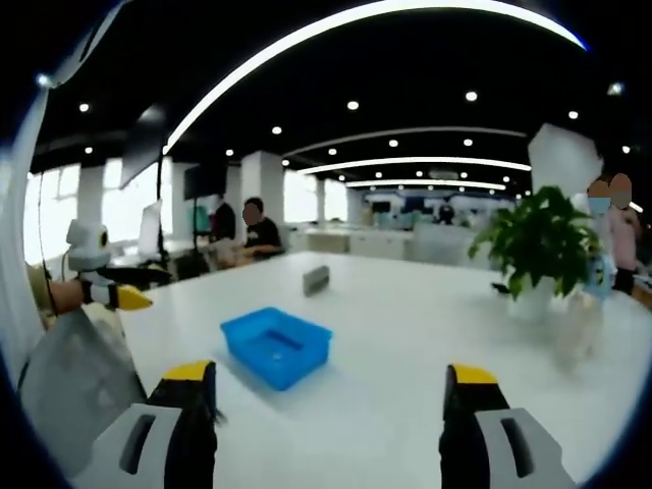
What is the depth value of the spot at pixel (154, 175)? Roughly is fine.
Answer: 283 cm.
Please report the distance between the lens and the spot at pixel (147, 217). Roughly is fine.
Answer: 76 cm.
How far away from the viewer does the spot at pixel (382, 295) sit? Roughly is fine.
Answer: 64 cm.
